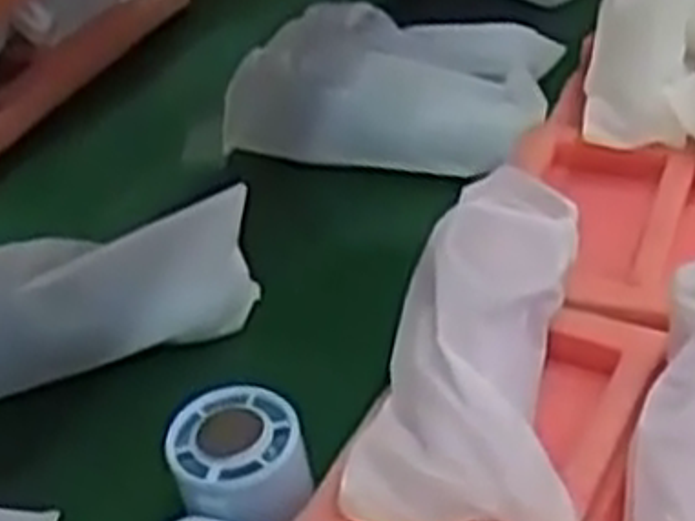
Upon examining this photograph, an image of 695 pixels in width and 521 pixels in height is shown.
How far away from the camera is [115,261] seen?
2.148ft

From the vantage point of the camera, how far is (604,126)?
0.757 metres

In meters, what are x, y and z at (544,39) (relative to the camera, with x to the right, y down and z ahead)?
(0.129, -0.144, 0.888)

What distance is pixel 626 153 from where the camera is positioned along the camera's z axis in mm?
762

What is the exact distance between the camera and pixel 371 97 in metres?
0.818

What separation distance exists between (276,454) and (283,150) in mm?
321

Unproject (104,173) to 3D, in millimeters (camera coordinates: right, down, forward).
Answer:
(-178, -63, 1018)

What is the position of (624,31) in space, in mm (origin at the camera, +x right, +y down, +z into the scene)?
(163, -135, 799)

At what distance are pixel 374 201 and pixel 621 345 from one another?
0.250m

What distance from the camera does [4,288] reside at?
62.9 centimetres

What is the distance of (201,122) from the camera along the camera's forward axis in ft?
3.504

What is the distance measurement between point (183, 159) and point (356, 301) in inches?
10.79

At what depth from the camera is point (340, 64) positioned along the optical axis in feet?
2.705

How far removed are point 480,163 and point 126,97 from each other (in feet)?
1.014

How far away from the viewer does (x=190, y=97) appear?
1046 millimetres

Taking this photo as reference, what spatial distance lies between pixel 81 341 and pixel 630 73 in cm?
34.5

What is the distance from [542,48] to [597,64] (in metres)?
0.110

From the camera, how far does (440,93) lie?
833 mm
